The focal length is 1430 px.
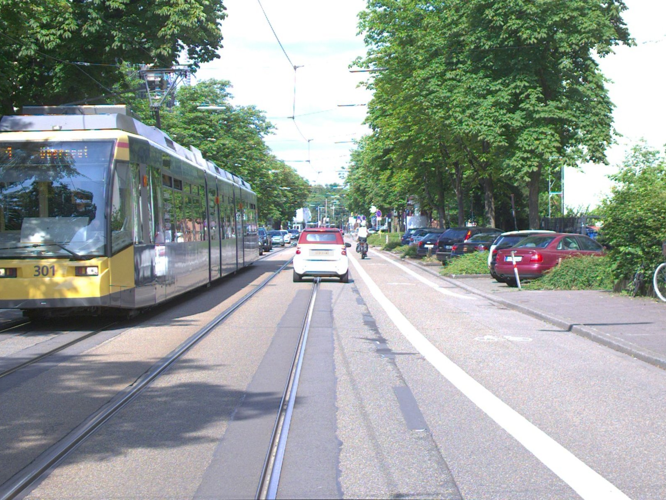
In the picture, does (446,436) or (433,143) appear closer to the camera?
(446,436)

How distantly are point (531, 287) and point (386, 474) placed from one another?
1003 inches

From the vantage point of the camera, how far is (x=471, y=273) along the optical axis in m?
44.3

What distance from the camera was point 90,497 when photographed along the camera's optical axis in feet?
26.6

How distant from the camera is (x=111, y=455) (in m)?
9.71

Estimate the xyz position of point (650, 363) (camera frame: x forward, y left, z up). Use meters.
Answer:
(16.45, -3.67, -1.30)

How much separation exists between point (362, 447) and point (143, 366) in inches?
246

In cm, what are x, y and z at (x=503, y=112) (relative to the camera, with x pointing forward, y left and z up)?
(4440, -529, 424)

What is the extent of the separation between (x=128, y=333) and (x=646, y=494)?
1378cm

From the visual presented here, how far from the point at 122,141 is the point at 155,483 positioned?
1360 centimetres

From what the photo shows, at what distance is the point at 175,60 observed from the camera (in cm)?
4460

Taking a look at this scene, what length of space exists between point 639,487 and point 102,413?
5.03m

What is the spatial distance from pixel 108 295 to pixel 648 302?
11179 millimetres

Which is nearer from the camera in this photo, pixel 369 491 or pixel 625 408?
pixel 369 491

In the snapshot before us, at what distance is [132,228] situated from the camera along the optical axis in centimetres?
2280

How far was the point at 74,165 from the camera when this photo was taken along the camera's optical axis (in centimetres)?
2159

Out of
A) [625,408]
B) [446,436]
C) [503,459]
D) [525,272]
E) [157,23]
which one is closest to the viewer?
[503,459]

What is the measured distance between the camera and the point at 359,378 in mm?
14696

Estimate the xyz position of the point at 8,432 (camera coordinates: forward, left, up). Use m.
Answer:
(10.66, 2.43, -1.35)

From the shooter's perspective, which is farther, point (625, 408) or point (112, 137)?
point (112, 137)

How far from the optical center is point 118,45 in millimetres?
45683

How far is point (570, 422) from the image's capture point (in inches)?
441

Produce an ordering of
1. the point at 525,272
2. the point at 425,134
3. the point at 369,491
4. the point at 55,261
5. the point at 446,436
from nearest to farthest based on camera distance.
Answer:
1. the point at 369,491
2. the point at 446,436
3. the point at 55,261
4. the point at 525,272
5. the point at 425,134
